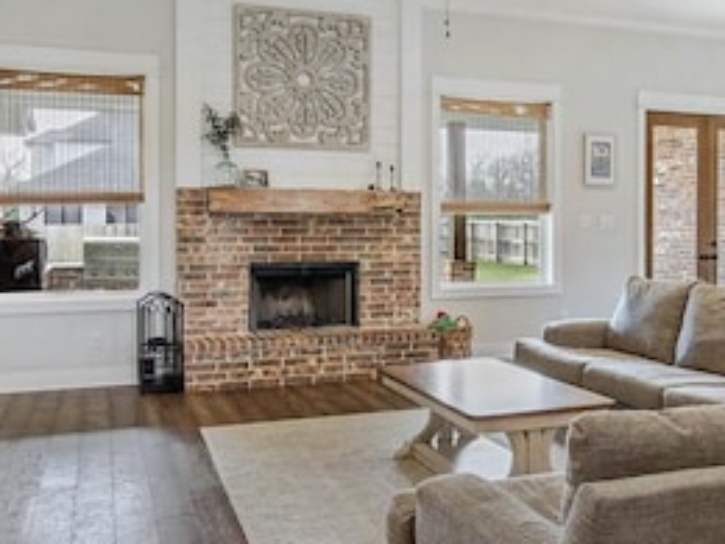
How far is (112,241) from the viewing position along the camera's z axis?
6.20m

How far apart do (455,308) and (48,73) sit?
367 cm

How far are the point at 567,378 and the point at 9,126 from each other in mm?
4197

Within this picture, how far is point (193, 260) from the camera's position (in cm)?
613

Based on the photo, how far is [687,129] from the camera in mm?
7807

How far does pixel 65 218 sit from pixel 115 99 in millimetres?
948

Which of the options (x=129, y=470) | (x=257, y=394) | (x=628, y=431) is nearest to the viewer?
(x=628, y=431)

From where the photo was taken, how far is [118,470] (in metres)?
4.12

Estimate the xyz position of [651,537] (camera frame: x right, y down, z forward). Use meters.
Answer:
(0.51, 0.47, 1.44)

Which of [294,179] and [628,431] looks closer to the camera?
[628,431]

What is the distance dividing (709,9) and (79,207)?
217 inches

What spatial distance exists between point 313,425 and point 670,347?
2.11 metres

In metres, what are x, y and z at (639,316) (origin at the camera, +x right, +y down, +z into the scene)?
(1.67, 0.26, 4.83)

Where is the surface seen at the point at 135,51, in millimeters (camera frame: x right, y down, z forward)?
(-1640, -1618, 6063)

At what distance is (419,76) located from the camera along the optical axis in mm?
6746

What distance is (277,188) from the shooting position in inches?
247

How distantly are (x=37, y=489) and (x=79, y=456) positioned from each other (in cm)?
51

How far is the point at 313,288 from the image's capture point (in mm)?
6628

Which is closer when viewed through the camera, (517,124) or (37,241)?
(37,241)

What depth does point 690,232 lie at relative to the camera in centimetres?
783

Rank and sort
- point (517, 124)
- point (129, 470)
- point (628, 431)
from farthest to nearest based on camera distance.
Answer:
point (517, 124) > point (129, 470) > point (628, 431)

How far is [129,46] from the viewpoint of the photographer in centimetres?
605

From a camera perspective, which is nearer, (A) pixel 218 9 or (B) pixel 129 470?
(B) pixel 129 470
